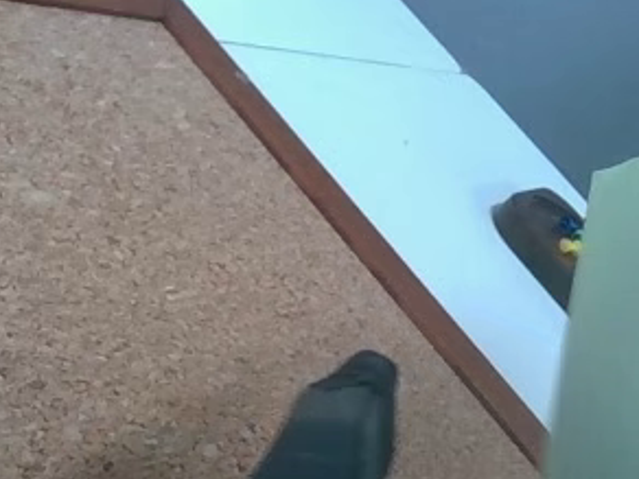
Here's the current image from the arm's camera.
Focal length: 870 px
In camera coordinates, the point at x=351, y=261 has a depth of 0.26 m.
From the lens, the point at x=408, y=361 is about 0.24 m away.
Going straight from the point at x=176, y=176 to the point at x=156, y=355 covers 0.07 m.
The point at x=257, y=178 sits 0.26 m from the camera.
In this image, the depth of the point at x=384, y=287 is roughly 0.26 m.
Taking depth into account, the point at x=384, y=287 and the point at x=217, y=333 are 0.08 m apart.
